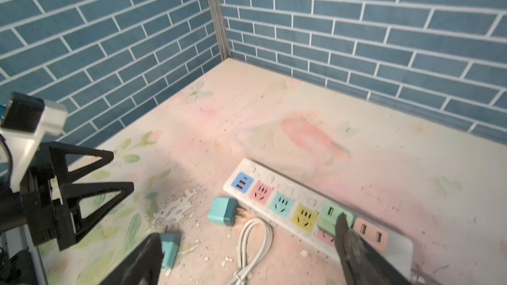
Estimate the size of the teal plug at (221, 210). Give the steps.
Real size ≈ 4.7 cm
Edge pixels: (210, 209), (235, 213)
Apparent size = sqrt((235 - 210)^2 + (213 - 209)^2) = 25 px
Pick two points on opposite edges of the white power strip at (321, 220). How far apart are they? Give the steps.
Real size ≈ 8.0 cm
Edge pixels: (310, 245), (332, 200)
Apparent size = sqrt((332 - 310)^2 + (245 - 200)^2) = 50 px
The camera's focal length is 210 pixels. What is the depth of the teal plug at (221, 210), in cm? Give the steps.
Distance = focal length * real size / apparent size = 210 * 4.7 / 25 = 39.5 cm
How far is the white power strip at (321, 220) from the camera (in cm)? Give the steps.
Distance = focal length * real size / apparent size = 210 * 8.0 / 50 = 33.6 cm
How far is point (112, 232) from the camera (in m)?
0.403
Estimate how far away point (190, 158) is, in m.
0.510
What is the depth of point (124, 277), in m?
0.070
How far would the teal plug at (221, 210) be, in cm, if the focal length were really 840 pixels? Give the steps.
Distance = focal length * real size / apparent size = 840 * 4.7 / 25 = 157.9 cm
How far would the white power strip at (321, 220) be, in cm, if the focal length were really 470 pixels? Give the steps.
Distance = focal length * real size / apparent size = 470 * 8.0 / 50 = 75.2 cm
